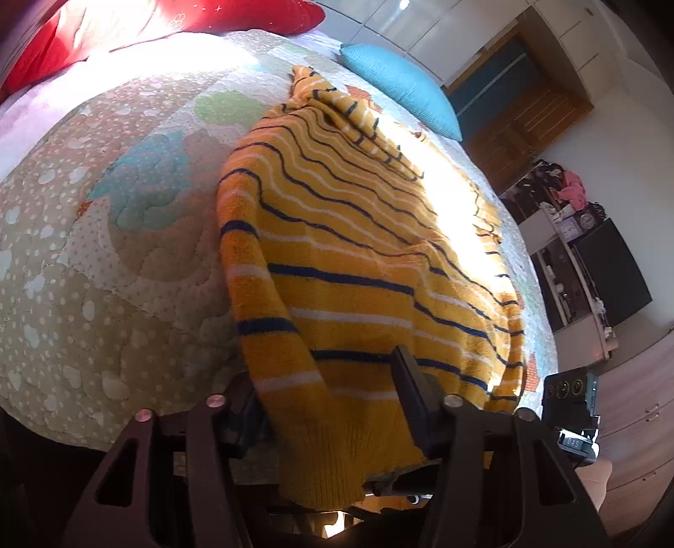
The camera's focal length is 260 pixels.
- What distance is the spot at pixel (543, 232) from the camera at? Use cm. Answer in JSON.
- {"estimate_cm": 142.5}
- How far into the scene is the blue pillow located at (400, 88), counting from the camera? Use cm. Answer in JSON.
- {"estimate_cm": 53.9}
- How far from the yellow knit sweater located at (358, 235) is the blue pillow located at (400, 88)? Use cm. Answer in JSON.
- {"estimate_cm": 63.2}
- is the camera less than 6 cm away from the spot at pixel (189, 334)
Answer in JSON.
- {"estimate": false}
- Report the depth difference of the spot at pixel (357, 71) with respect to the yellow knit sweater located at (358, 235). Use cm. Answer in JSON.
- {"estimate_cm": 33.8}
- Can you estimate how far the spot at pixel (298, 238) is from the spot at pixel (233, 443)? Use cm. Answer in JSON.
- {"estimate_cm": 10.6}
